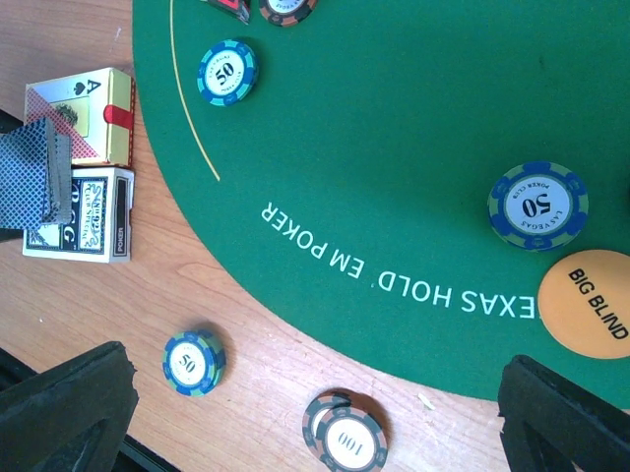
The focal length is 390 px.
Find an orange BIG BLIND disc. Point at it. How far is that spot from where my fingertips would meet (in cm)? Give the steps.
Where the fingertips would meet: at (319, 371), depth ≈ 9.5 cm
Orange BIG BLIND disc: at (585, 289), depth ≈ 17.4 cm
Forward = object depth − fingertip depth = 17.4 − 9.5 = 7.9 cm
Right of the fingertips ≈ 12.2 cm
Down from the fingertips ≈ -0.9 cm
Straight-line distance = √(forward² + right² + down²) = √(7.9² + 12.2² + (-0.9)²) = 14.6 cm
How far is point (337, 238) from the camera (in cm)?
22.0
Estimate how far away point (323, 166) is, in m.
0.224
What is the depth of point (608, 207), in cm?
17.5
